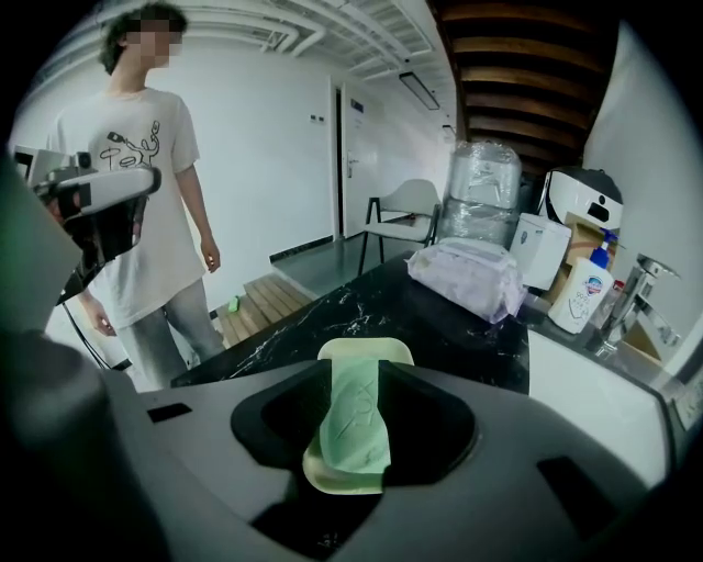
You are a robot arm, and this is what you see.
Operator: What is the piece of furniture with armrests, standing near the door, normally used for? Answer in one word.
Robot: Sitting
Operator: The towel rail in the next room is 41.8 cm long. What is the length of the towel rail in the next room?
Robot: 41.8 cm
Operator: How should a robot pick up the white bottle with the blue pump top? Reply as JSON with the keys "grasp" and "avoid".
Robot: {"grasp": "around the body, keeping it upright", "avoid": "pressing down on the pump"}
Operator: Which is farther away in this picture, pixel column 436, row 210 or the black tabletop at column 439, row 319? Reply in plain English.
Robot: Pixel column 436, row 210 is further away.
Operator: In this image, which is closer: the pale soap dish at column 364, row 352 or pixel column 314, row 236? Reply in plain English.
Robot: The closer one is the pale soap dish at column 364, row 352.
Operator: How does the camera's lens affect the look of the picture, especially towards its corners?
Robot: Fisheye distortion with dark corners
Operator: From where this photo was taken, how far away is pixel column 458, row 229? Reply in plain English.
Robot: 1077mm or so.
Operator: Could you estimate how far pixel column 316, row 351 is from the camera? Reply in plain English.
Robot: Approximately 164mm.
